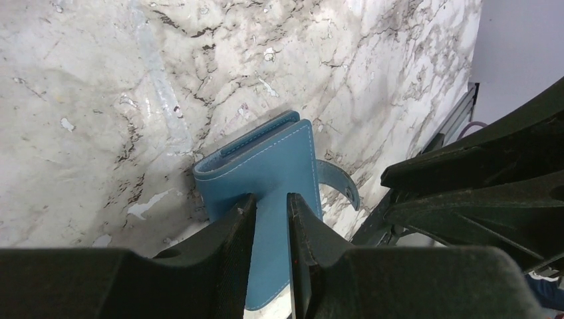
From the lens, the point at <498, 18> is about 51.5 centimeters away.
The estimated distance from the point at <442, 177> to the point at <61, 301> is 19.5 centimeters.
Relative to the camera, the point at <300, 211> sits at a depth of 11.4 centimeters.
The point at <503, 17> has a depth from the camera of 51.1 centimeters.
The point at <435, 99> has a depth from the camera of 42.6 centimeters.
